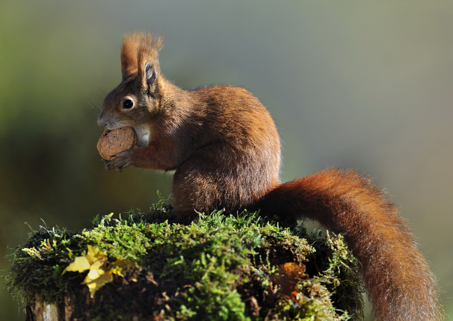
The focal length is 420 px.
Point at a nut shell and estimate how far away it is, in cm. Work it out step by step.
Location: (116, 141)
Endpoints: (97, 151), (135, 131)
Size in pixels = sqrt((135 - 97)^2 + (151 - 131)^2) = 43 px
Physical size ≈ 4.1 cm
Depth = focal length * physical size / size in pixels = 420 * 4.1 / 43 = 40.0 cm
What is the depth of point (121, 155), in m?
0.411
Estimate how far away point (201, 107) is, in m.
0.415
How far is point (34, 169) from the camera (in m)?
0.550
